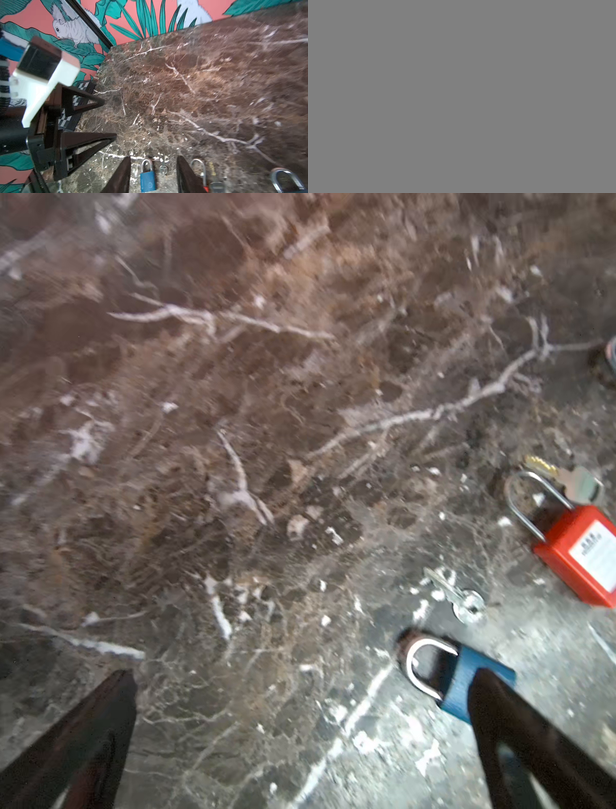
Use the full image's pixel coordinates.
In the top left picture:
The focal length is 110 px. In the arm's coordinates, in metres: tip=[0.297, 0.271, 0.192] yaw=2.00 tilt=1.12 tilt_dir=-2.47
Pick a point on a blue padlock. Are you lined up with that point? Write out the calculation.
Blue padlock: pixel (148, 175)
Spot straight below the gripper: (190, 171)
Offset right in the picture ≈ -0.094 m
Offset up in the picture ≈ -0.005 m
Picture right, in the arm's axes = (cos(yaw), sin(yaw)) = (cos(2.00), sin(2.00)) = (-0.416, 0.909)
Picture up, in the arm's axes = (-sin(yaw), cos(yaw)) = (-0.909, -0.416)
Move = offset right × picture right + offset up × picture up = -0.094 × (-0.416, 0.909) + (-0.005) × (-0.909, -0.416) = (0.044, -0.083) m
New position = tip + move = (0.297, 0.271) + (0.044, -0.083) = (0.341, 0.188) m
Length of the move = √(0.044² + (-0.083)²) = 0.094 m
Lined up (within 0.02 m)? 0.094 ≥ 0.02, so no
